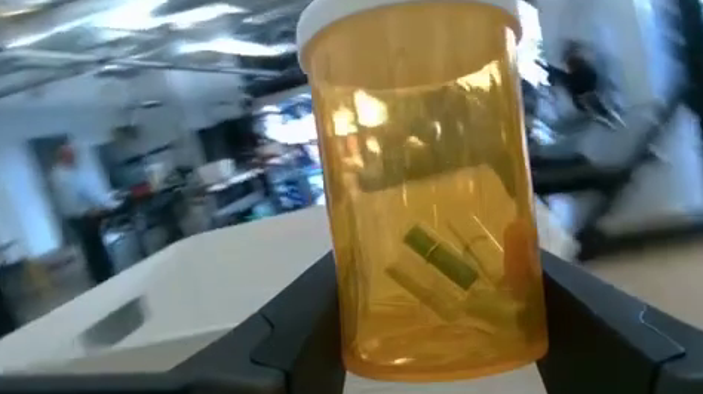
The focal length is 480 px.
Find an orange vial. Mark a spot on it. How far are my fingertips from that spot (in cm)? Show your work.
Where the fingertips would meet: at (430, 263), depth ~ 11.0 cm
Orange vial: at (427, 175), depth ~ 7.9 cm
Forward = object depth - fingertip depth = 7.9 - 11.0 = -3.1 cm
Right of the fingertips ~ -0.3 cm
Down from the fingertips ~ -2.0 cm
Distance = sqrt(forward**2 + right**2 + down**2) = sqrt((-3.1)**2 + (-0.3)**2 + (-2.0)**2) = 3.7 cm
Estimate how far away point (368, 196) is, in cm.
8.1
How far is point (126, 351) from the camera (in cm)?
23.1
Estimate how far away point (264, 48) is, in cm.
475.8
